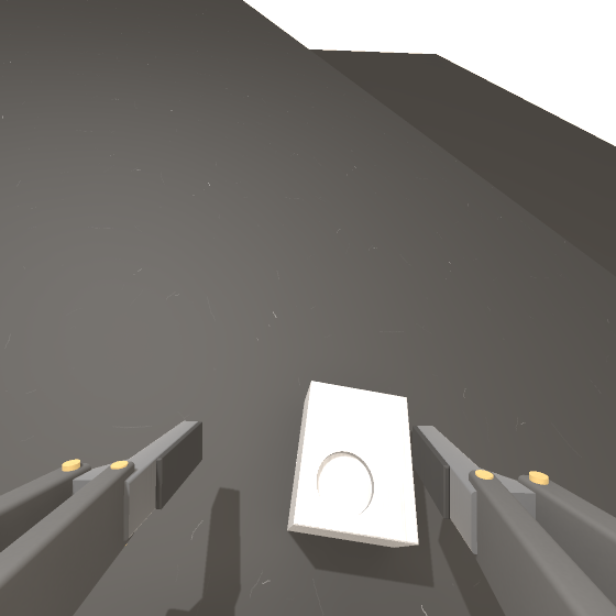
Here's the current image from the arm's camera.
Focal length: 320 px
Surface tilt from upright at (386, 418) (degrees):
90
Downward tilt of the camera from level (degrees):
51
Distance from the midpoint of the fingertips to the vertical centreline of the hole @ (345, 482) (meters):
0.024
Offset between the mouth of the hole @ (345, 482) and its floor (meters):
0.004
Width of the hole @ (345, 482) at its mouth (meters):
0.028
